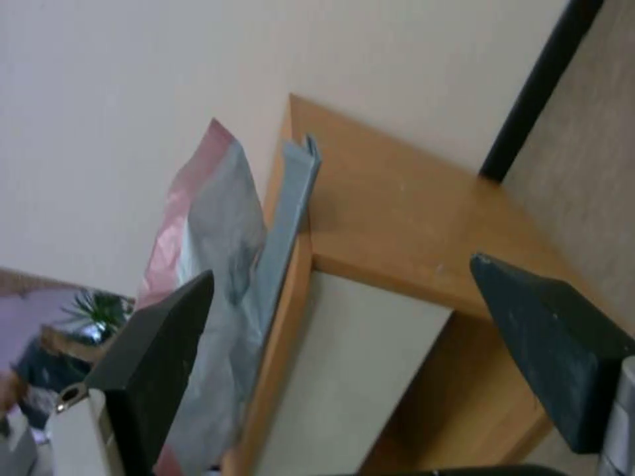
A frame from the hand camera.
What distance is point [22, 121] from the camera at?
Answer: 51.9 centimeters.
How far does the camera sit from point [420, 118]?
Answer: 62.2 centimeters.
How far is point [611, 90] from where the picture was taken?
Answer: 49.2 centimeters.
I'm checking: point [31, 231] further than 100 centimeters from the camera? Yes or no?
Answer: No.
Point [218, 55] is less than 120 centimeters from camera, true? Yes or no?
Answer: Yes.
